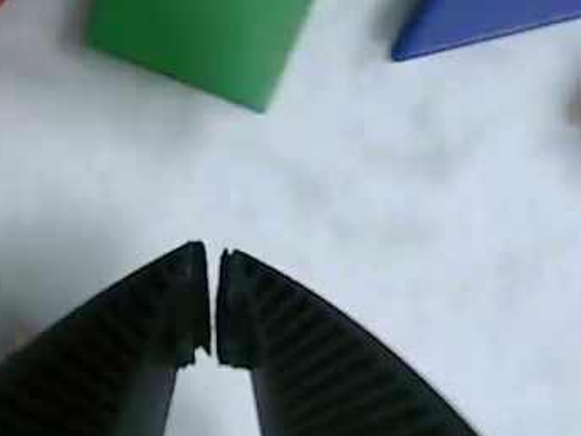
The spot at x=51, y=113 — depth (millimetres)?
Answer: 147 millimetres
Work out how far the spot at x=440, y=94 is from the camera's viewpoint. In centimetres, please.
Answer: 14.9 centimetres
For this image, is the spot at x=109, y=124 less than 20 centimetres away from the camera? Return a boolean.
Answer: true
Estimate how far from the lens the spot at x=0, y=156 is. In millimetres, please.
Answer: 151 millimetres
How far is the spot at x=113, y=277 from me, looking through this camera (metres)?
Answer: 0.165 metres
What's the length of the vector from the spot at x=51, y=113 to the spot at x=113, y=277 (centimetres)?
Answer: 3.9 centimetres
